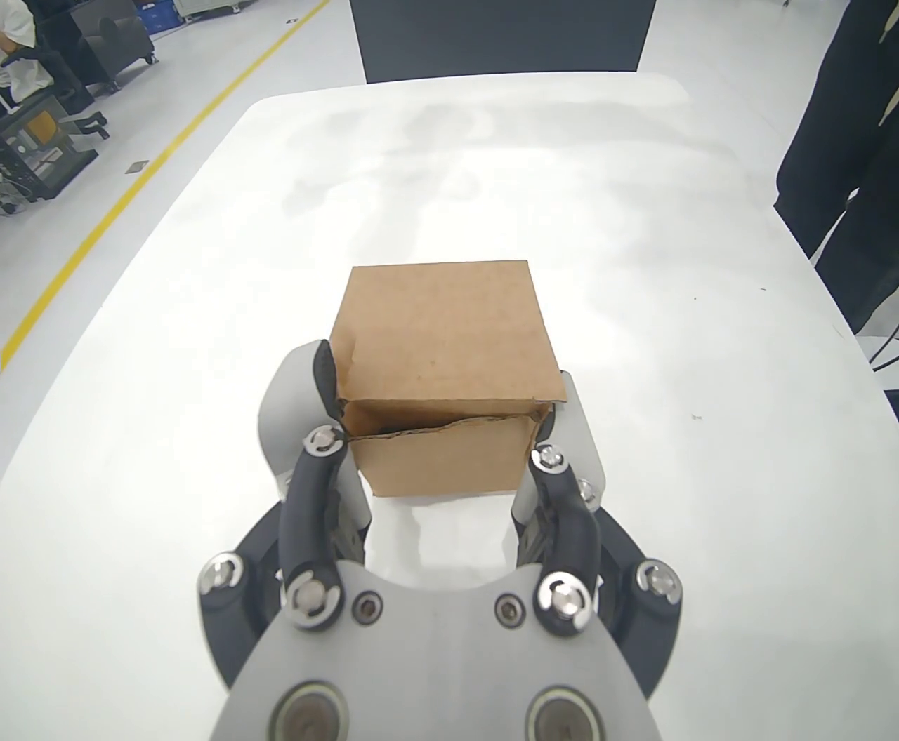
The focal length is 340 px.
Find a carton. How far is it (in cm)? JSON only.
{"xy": [442, 336], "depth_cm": 12.4}
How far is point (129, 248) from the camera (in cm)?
144.6
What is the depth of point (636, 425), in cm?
19.1
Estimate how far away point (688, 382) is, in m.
0.201
